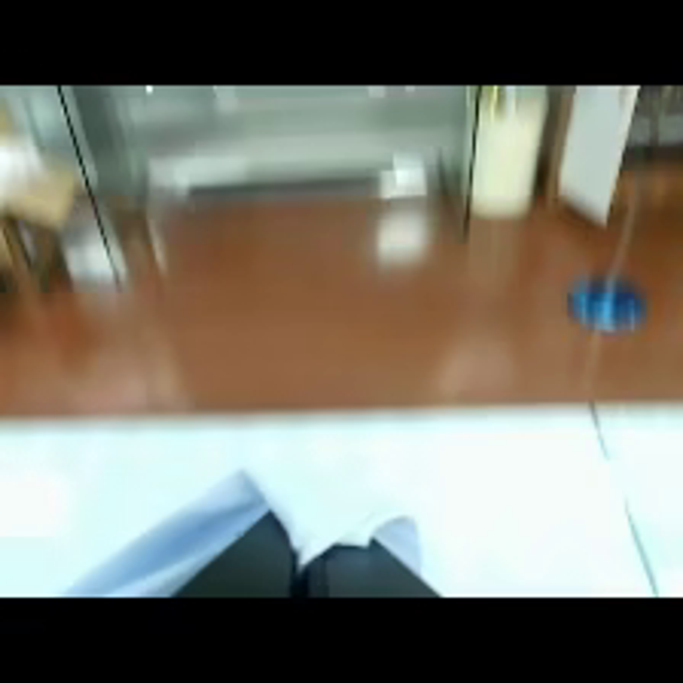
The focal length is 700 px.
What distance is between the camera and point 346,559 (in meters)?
0.148
